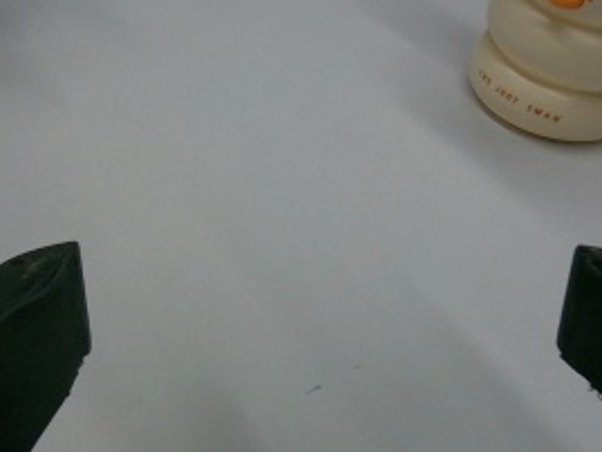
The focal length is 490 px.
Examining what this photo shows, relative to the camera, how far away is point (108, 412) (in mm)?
169

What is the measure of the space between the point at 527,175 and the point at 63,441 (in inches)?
9.72

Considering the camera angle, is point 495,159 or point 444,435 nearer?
point 444,435

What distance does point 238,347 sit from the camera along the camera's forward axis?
0.189 m

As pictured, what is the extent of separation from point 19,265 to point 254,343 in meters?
0.125

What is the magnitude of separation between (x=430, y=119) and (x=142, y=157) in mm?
165

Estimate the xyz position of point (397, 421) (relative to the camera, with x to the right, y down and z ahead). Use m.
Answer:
(0.035, 0.071, 0.177)

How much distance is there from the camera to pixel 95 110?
27.2 cm

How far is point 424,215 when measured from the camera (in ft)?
0.790

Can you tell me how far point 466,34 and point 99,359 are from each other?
321 mm

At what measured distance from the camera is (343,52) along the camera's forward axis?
328 millimetres

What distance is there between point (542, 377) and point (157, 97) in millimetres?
241

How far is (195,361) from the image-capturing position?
0.184 m

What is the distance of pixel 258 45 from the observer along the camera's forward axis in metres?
0.326

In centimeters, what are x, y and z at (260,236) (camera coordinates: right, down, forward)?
(-1.9, 0.5, 22.5)

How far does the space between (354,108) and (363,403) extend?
17.5 centimetres

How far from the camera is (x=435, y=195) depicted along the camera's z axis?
0.818 feet

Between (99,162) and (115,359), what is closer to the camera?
(115,359)

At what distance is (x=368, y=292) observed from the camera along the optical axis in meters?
0.211

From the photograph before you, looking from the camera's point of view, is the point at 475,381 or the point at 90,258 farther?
the point at 90,258

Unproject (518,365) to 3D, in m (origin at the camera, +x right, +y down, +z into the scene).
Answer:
(0.085, 0.055, 0.194)

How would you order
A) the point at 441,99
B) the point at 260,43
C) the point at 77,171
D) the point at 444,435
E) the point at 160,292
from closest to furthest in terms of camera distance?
the point at 444,435
the point at 160,292
the point at 77,171
the point at 441,99
the point at 260,43

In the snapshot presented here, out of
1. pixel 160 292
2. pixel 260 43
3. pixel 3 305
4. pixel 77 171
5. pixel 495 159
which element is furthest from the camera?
pixel 260 43
